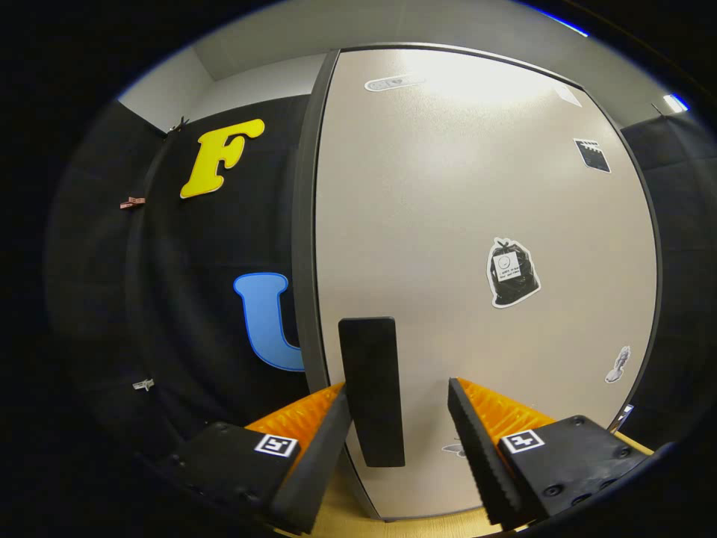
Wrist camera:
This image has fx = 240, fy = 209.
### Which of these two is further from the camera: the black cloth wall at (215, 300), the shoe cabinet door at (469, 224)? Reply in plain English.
Comparing the black cloth wall at (215, 300) with the shoe cabinet door at (469, 224), the object at greater depth is the black cloth wall.

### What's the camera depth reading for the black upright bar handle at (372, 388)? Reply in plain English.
The distance between the camera and the black upright bar handle at (372, 388) comes out to 0.124 m.

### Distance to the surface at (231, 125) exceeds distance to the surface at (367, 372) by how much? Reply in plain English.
Along the optical axis, the surface at (231, 125) is offset behind the surface at (367, 372) by 0.495 m.

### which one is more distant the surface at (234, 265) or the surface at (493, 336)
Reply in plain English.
In this photo, of the surface at (234, 265) and the surface at (493, 336), the more distant one is the surface at (234, 265).

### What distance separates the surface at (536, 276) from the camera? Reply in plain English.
Looking through the camera, the surface at (536, 276) is about 0.138 m away.

